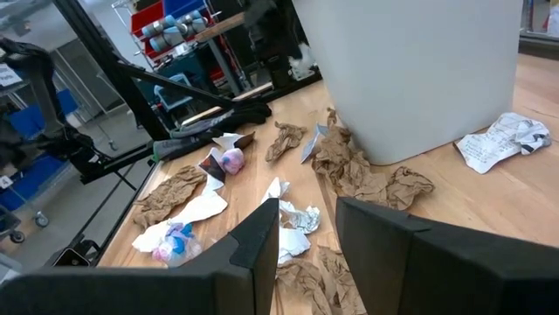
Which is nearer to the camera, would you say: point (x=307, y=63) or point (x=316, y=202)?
point (x=316, y=202)

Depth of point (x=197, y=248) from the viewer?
353 mm

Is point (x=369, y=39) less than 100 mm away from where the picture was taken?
no

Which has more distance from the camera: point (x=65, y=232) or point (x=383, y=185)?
point (x=65, y=232)

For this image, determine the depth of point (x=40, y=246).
2642 mm

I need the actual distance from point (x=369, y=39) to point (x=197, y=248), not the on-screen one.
304 mm

